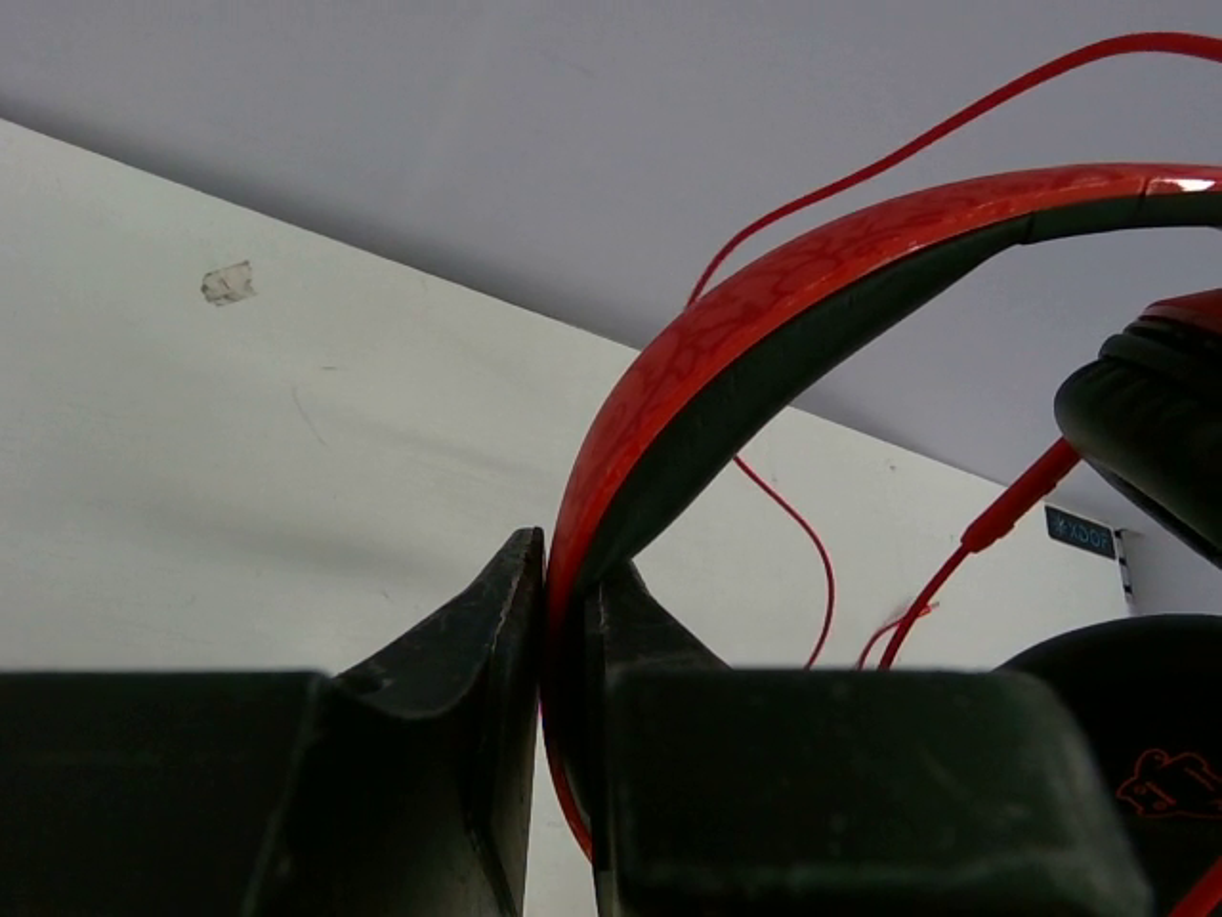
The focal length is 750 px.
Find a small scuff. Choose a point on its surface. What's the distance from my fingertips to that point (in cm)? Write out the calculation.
Where the fingertips would meet: pixel (569, 550), depth ≈ 14.9 cm
Small scuff: pixel (231, 285), depth ≈ 40.8 cm
Ahead = object depth − fingertip depth = 40.8 − 14.9 = 25.9 cm
Right of the fingertips ≈ -19.5 cm
Down from the fingertips ≈ -11.5 cm
Distance = √(ahead² + right² + down²) = √(25.9² + (-19.5)² + (-11.5)²) = 34.4 cm
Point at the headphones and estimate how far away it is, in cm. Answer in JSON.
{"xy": [804, 306], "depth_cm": 9.9}
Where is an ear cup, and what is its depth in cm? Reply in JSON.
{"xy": [1138, 411], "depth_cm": 12.1}
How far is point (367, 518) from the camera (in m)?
0.41
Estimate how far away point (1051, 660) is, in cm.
16.5
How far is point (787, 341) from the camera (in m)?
0.10
